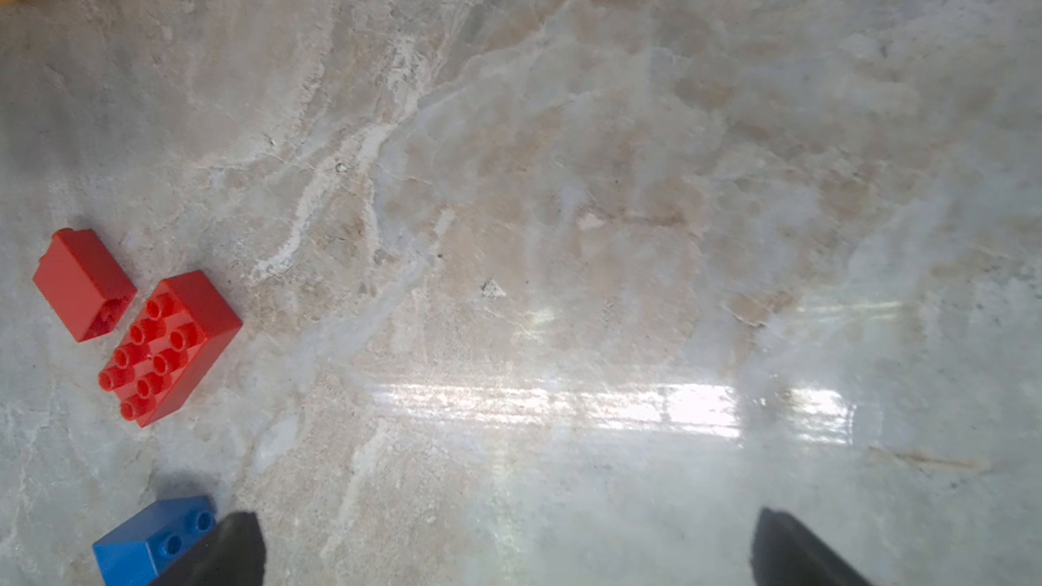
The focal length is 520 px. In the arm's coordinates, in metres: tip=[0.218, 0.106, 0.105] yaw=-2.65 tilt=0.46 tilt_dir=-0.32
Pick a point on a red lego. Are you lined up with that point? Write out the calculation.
Red lego: pixel (188, 323)
Going straight down, the gripper lands at: (591, 360)
Gap right in the image ~ -0.164 m
Gap up in the image ~ 0.001 m
Image right, in the arm's axes = (cos(yaw), sin(yaw)) = (cos(-2.65), sin(-2.65)) = (-0.882, -0.472)
Image up, in the arm's axes = (-sin(yaw), cos(yaw)) = (0.472, -0.882)
Move = gap right * image right + gap up * image up = -0.164 * (-0.882, -0.472) + 0.001 * (0.472, -0.882) = (0.145, 0.077) m
New position = tip + move = (0.218, 0.106) + (0.145, 0.077) = (0.363, 0.183) m
Length of the move = sqrt(0.145**2 + 0.077**2) = 0.164 m
Lined up (within 0.02 m)? 0.164 >= 0.02, so no
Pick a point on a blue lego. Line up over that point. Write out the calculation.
Blue lego: pixel (168, 526)
Going straight down, the gripper lands at: (591, 360)
Gap right in the image ~ -0.186 m
Gap up in the image ~ -0.090 m
Image right, in the arm's axes = (cos(yaw), sin(yaw)) = (cos(-2.65), sin(-2.65)) = (-0.882, -0.472)
Image up, in the arm's axes = (-sin(yaw), cos(yaw)) = (0.472, -0.882)
Move = gap right * image right + gap up * image up = -0.186 * (-0.882, -0.472) + (-0.090) * (0.472, -0.882) = (0.122, 0.167) m
New position = tip + move = (0.218, 0.106) + (0.122, 0.167) = (0.340, 0.273) m
Length of the move = sqrt(0.122**2 + 0.167**2) = 0.207 m
Already lined up (within 0.02 m)? 0.207 >= 0.02, so no
